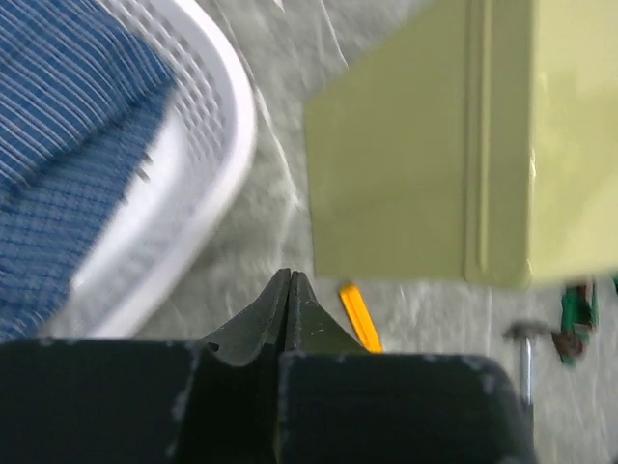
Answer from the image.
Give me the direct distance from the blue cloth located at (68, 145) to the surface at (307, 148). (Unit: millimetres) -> 177
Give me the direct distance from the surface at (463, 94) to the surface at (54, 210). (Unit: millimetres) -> 235
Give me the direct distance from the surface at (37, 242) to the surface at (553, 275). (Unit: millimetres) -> 271
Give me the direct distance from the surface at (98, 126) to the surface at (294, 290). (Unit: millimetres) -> 176
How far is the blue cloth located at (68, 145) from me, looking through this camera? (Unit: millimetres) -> 211
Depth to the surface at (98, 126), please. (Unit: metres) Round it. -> 0.22
